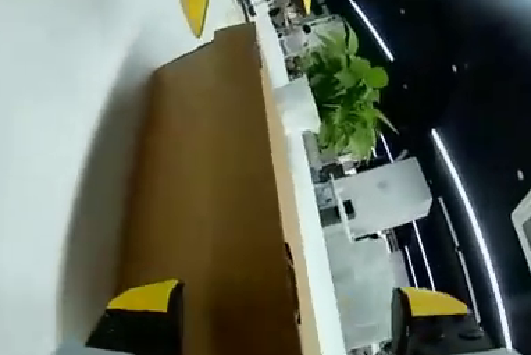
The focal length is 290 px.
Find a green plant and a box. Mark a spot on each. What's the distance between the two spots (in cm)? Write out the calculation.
Green plant: pixel (346, 84), depth ≈ 70.3 cm
Box: pixel (210, 212), depth ≈ 16.1 cm
Gap in the image plane ≈ 29.9 cm
Depth gap = 70.3 - 16.1 = 54.2 cm
Distance = √(gap in the image plane² + depth gap²) = √(29.9² + 54.2²) = 61.9 cm
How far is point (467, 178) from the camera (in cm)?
325.3
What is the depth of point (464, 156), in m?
3.22
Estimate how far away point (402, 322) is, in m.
0.08
